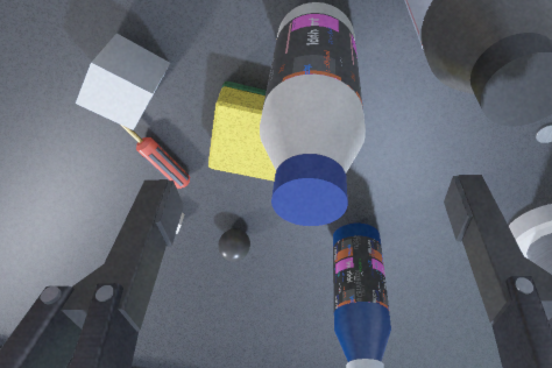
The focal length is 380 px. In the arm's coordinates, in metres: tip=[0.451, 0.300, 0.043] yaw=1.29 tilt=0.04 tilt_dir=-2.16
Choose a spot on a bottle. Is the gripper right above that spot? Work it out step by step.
Bottle: pixel (312, 114)
Spot straight below the gripper: (313, 189)
Offset right in the picture ≈ -0.001 m
Offset up in the picture ≈ 0.013 m
Picture right, in the arm's axes = (cos(yaw), sin(yaw)) = (cos(1.29), sin(1.29)) = (0.277, 0.961)
Picture up, in the arm's axes = (-sin(yaw), cos(yaw)) = (-0.961, 0.277)
Move = offset right * picture right + offset up * picture up = -0.001 * (0.277, 0.961) + 0.013 * (-0.961, 0.277) = (-0.013, 0.003) m
Goal = tip + move = (0.451, 0.300) + (-0.013, 0.003) = (0.438, 0.303) m
Distance to move = sqrt((-0.013)^2 + 0.003^2) = 0.013 m
Lined up (within 0.02 m)? 0.013 < 0.02, so yes
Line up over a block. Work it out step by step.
Block: pixel (121, 82)
Spot straight below the gripper: (313, 189)
Offset right in the picture ≈ -0.118 m
Offset up in the picture ≈ -0.016 m, ignoring height (the point only appears above the landing spot because of the viewpoint)
Picture right, in the arm's axes = (cos(yaw), sin(yaw)) = (cos(1.29), sin(1.29)) = (0.277, 0.961)
Picture up, in the arm's axes = (-sin(yaw), cos(yaw)) = (-0.961, 0.277)
Move = offset right * picture right + offset up * picture up = -0.118 * (0.277, 0.961) + (-0.016) * (-0.961, 0.277) = (-0.017, -0.118) m
Goal = tip + move = (0.451, 0.300) + (-0.017, -0.118) = (0.434, 0.182) m
Distance to move = sqrt((-0.017)^2 + (-0.118)^2) = 0.119 m
Already lined up (within 0.02 m)? 0.119 >= 0.02, so no
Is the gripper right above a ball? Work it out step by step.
Ball: pixel (234, 245)
Spot straight below the gripper: (313, 189)
Offset right in the picture ≈ -0.082 m
Offset up in the picture ≈ -0.211 m
Picture right, in the arm's axes = (cos(yaw), sin(yaw)) = (cos(1.29), sin(1.29)) = (0.277, 0.961)
Picture up, in the arm's axes = (-sin(yaw), cos(yaw)) = (-0.961, 0.277)
Move = offset right * picture right + offset up * picture up = -0.082 * (0.277, 0.961) + (-0.211) * (-0.961, 0.277) = (0.180, -0.137) m
Goal = tip + move = (0.451, 0.300) + (0.180, -0.137) = (0.631, 0.163) m
Distance to move = sqrt(0.180^2 + (-0.137)^2) = 0.226 m
Lined up (within 0.02 m)? 0.226 >= 0.02, so no
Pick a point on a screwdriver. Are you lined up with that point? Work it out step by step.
Screwdriver: pixel (161, 160)
Spot straight below the gripper: (313, 189)
Offset right in the picture ≈ -0.127 m
Offset up in the picture ≈ -0.106 m, ignoring height (the point only appears above the landing spot because of the viewpoint)
Picture right, in the arm's axes = (cos(yaw), sin(yaw)) = (cos(1.29), sin(1.29)) = (0.277, 0.961)
Picture up, in the arm's axes = (-sin(yaw), cos(yaw)) = (-0.961, 0.277)
Move = offset right * picture right + offset up * picture up = -0.127 * (0.277, 0.961) + (-0.106) * (-0.961, 0.277) = (0.067, -0.151) m
Goal = tip + move = (0.451, 0.300) + (0.067, -0.151) = (0.518, 0.149) m
Distance to move = sqrt(0.067^2 + (-0.151)^2) = 0.165 m
Lined up (within 0.02 m)? 0.165 >= 0.02, so no
